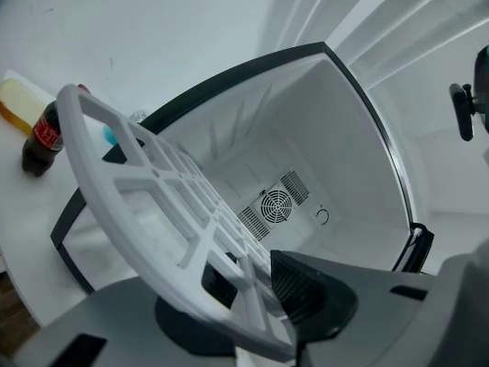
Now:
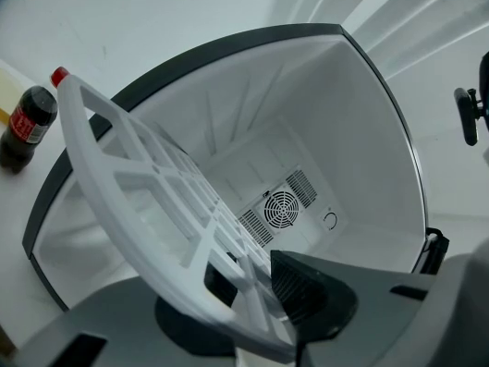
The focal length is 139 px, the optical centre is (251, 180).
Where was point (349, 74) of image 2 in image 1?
[331, 88]
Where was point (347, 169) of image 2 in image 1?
[334, 170]
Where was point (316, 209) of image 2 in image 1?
[309, 206]
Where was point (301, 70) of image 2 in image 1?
[288, 88]
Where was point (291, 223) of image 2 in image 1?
[285, 218]
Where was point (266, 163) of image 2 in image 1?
[262, 165]
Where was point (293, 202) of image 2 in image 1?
[287, 200]
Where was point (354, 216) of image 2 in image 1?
[344, 213]
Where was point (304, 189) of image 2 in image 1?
[297, 187]
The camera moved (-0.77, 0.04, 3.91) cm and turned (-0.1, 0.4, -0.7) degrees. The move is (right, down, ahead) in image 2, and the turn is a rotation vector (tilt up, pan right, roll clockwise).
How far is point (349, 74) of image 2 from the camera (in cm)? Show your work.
Match in image 1: (331, 88)
Lens distortion: too large to triangulate
Depth ≈ 13.3 cm
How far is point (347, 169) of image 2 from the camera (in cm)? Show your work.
Match in image 1: (334, 170)
Lens distortion: too large to triangulate
Depth ≈ 24.8 cm
